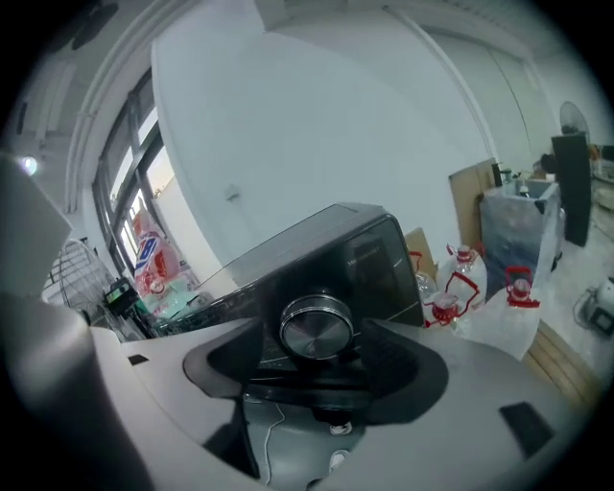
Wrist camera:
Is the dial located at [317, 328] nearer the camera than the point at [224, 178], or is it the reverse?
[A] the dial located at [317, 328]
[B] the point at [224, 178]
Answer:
A
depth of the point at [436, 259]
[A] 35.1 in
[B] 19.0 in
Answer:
A
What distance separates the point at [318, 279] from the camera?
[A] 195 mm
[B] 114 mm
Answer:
B
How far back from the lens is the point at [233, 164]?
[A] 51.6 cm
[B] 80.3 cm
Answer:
B
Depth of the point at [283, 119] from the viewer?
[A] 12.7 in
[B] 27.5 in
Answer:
B
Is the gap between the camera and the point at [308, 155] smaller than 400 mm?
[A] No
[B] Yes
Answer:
A
